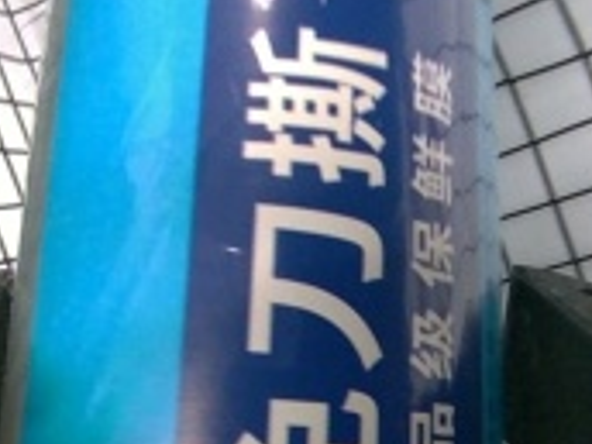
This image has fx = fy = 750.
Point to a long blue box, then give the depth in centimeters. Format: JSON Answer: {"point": [263, 290], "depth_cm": 6.1}
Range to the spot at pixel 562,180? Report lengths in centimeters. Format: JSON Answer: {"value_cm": 16.1}
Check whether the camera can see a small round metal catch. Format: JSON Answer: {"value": false}
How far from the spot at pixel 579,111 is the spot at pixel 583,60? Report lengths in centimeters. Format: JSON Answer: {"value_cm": 1.0}
